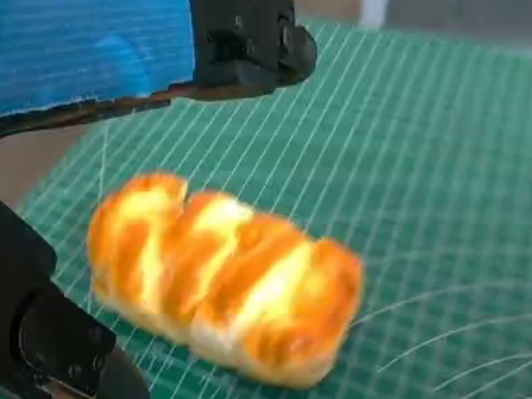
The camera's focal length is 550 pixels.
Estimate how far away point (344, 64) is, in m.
0.332
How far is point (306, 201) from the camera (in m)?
0.264
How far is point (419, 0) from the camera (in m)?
1.076
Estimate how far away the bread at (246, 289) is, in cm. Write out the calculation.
True size ≈ 10.9 cm
Endpoints: (92, 222), (346, 333)
Size in pixels = sqrt((346 - 92)^2 + (333 - 222)^2) = 277 px
Depth = focal length * true size / size in pixels = 550 * 10.9 / 277 = 21.6 cm
